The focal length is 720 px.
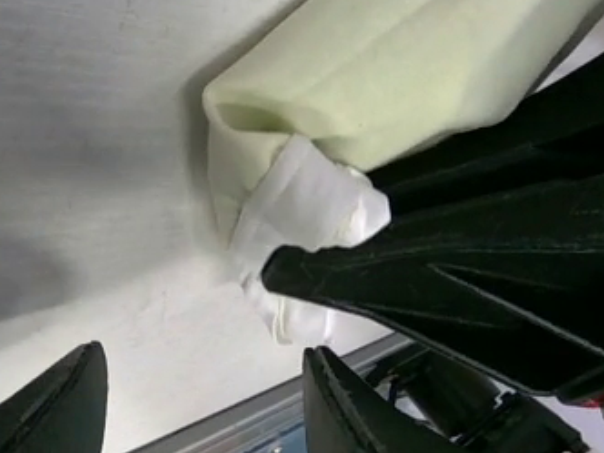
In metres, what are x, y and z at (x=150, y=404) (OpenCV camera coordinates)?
(-0.053, 0.063, 0.245)

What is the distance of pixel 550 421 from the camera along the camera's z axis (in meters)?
0.537

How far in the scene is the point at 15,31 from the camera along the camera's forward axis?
0.301ft

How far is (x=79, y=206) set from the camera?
5.12 inches

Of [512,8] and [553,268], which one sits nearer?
[512,8]

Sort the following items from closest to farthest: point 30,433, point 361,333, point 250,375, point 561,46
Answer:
point 30,433 → point 561,46 → point 250,375 → point 361,333

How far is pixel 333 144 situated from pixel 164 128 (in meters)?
0.034

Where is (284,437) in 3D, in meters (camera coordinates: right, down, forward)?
(-0.012, 0.147, 0.490)

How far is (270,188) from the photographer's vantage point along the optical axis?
0.136 m

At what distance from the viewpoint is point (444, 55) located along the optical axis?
0.139m

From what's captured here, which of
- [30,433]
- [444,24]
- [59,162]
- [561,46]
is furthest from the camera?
[561,46]

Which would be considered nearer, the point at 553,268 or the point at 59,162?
the point at 59,162

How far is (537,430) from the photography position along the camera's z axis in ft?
1.750

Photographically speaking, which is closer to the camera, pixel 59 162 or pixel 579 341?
pixel 59 162

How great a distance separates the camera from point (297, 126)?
138mm

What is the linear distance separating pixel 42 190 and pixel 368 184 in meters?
0.062

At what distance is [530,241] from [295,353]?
194 millimetres

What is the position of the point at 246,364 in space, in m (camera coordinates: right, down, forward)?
(-0.023, 0.056, 0.287)

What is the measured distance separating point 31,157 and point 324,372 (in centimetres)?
6.0

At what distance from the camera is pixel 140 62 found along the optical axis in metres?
0.113

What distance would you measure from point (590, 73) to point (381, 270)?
0.060m

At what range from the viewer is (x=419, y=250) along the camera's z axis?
0.505 ft
